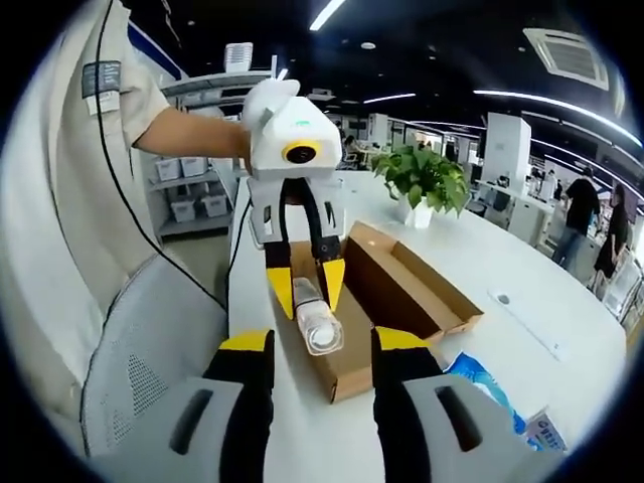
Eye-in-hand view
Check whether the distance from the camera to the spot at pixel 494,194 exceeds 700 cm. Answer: no
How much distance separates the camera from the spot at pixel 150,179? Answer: 175 cm
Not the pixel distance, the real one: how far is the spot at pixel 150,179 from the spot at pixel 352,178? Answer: 219 cm
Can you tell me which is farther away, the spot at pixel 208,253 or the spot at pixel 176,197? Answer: the spot at pixel 176,197
